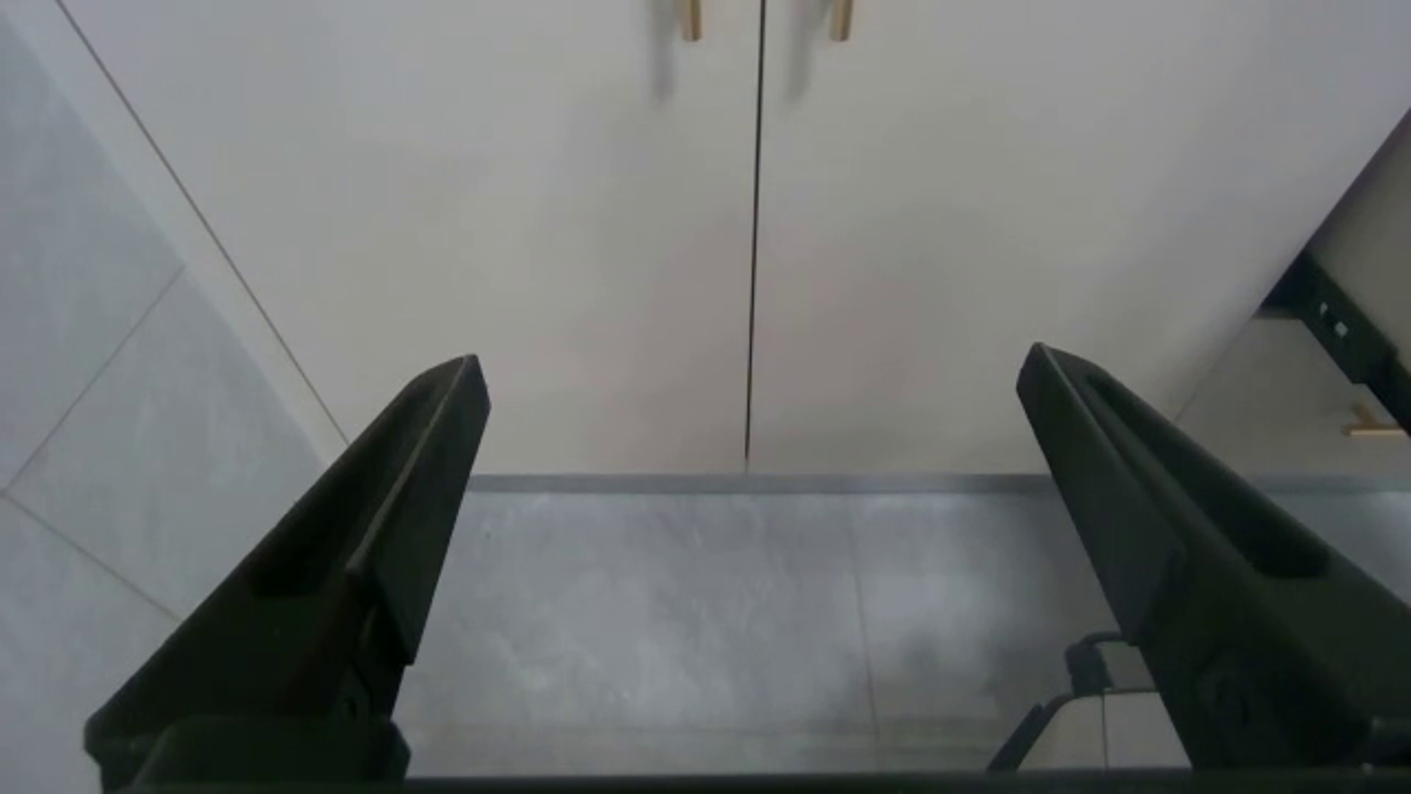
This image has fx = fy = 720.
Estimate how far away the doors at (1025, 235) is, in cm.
52.2
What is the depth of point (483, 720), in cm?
66.0
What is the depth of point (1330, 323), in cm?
51.7
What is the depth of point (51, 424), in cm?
43.1
